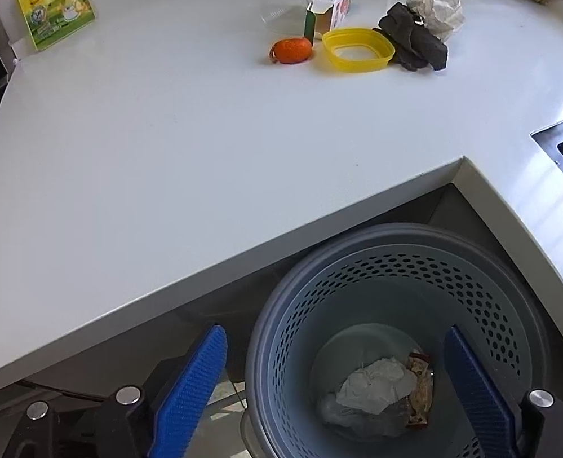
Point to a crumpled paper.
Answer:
(440,3)

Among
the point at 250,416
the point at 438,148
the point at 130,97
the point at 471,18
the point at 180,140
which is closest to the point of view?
the point at 250,416

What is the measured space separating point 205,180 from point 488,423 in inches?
9.42

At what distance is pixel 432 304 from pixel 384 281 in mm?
73

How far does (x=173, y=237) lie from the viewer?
23.8 cm

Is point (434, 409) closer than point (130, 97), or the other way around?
point (130, 97)

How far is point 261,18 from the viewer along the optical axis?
0.396 metres

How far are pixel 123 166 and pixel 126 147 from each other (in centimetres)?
2.4

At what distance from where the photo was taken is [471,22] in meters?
0.391

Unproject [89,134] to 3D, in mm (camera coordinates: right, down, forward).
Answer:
(-200, -95, 307)

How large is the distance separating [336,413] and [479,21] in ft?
2.044

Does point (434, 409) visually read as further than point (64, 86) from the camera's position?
Yes

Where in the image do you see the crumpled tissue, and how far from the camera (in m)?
[377,386], 0.421 m

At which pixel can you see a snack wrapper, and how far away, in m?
(420, 390), 0.424 m

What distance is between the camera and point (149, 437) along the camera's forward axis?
0.069 meters

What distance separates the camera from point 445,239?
28.5 centimetres

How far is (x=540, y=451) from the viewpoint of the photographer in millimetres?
45

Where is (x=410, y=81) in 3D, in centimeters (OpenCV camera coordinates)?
(12.6, -15.2, 31.0)

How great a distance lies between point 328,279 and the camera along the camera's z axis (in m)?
0.325

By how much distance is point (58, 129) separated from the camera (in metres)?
0.321

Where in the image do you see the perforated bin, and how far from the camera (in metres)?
(391, 287), 0.390 metres

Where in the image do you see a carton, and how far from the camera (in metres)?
[329, 6], 0.313 metres

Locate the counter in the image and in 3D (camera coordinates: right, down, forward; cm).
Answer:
(222, 140), at (-5.1, -7.3, 28.1)
